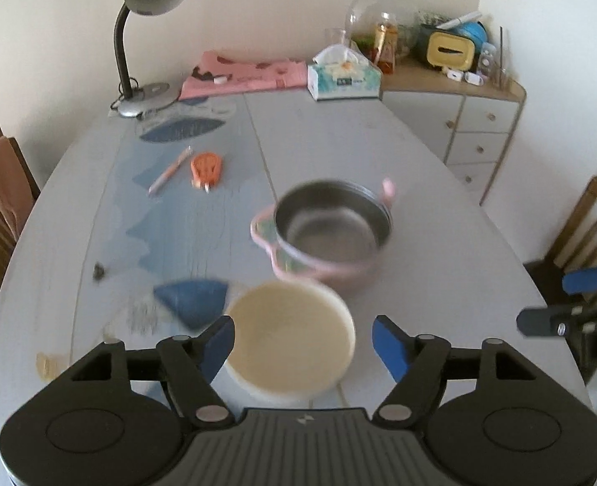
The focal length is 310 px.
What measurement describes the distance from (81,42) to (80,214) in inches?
26.95

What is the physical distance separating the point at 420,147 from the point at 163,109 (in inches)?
23.73

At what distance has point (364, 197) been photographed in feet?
1.132

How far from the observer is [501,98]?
0.781 meters

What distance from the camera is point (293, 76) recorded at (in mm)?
728

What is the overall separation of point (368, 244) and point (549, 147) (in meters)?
0.937

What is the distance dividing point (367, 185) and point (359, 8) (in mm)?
668

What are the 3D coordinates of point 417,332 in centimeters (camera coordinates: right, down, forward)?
(12.6, 9.4, 30.4)

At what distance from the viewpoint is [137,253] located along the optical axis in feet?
1.229

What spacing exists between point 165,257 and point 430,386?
1.201 ft

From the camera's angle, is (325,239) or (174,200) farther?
(174,200)

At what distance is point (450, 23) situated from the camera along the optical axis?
0.799 m

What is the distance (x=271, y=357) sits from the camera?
10.60 inches

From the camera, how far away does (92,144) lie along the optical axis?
22.97 inches

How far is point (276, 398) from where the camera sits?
217 millimetres

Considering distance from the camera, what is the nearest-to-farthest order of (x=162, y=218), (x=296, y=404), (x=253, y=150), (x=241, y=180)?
1. (x=296, y=404)
2. (x=162, y=218)
3. (x=241, y=180)
4. (x=253, y=150)

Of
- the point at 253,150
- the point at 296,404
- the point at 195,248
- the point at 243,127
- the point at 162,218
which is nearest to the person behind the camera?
the point at 296,404

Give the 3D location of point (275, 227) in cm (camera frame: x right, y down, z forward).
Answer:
(-2.3, -1.5, 30.3)

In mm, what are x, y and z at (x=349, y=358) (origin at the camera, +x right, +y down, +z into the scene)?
(40, 91, 233)

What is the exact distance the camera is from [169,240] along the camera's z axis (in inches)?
15.32

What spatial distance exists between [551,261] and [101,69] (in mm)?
1571

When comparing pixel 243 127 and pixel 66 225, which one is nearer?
pixel 66 225

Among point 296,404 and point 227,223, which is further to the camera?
point 227,223
